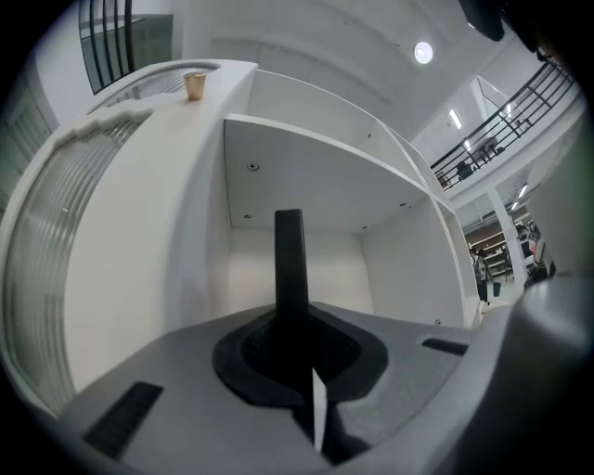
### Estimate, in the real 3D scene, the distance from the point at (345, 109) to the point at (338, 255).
Best guess: 436 mm.

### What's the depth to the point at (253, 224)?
That's 300 mm.

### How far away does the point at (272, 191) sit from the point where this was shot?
It's roughly 207 mm from the lens.

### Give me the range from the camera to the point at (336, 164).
Maybe 167 mm.

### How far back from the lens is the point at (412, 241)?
That's 272 mm.

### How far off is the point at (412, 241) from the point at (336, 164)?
My estimate is 268 mm.

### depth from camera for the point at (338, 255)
That's 378 mm.

